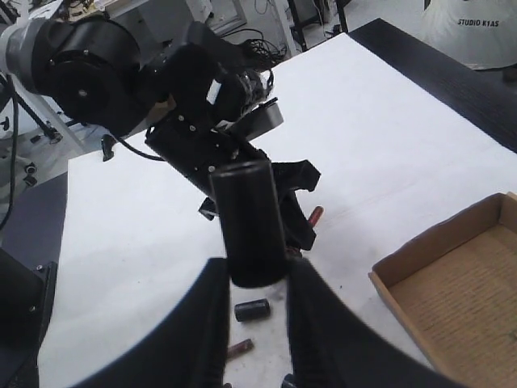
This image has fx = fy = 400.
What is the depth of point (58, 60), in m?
0.287
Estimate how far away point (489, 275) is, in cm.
36.1
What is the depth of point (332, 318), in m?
0.083
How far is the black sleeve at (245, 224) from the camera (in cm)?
11.3
